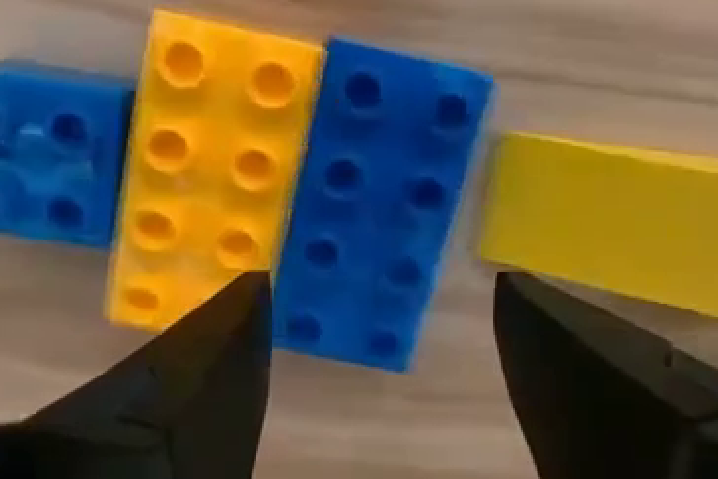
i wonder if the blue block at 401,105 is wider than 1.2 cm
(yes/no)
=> Yes.
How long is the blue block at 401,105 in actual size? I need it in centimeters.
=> 6.1
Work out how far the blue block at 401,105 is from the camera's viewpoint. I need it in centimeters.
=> 11.6
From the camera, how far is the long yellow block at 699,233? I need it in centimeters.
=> 13.0
